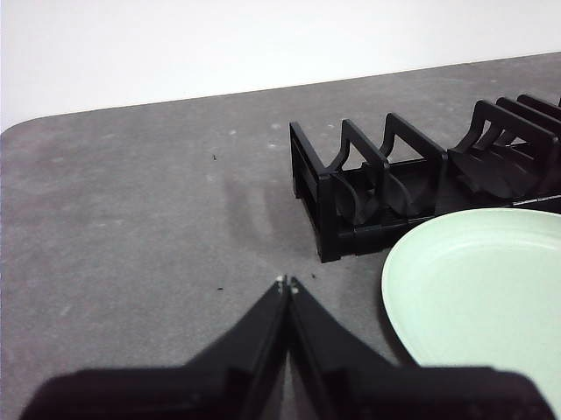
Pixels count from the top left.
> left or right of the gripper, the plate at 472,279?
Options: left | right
right
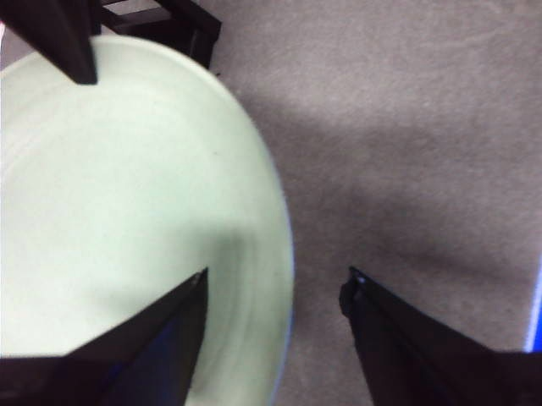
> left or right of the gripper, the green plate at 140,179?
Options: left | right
left
